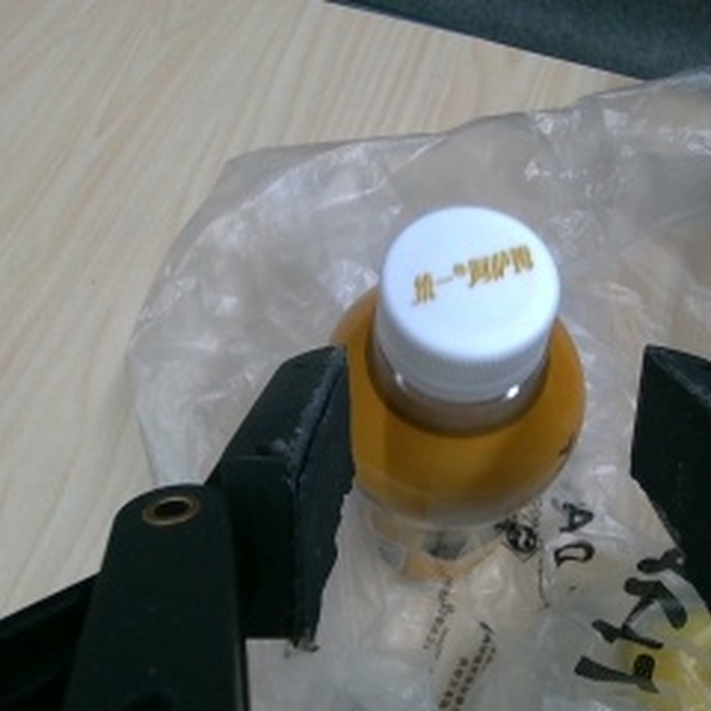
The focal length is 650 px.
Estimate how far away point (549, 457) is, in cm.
13.2
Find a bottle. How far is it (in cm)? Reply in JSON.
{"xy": [463, 354], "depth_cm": 9.9}
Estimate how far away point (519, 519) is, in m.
0.242
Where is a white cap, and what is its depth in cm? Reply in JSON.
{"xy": [472, 279], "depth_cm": 10.4}
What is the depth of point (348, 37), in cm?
36.1
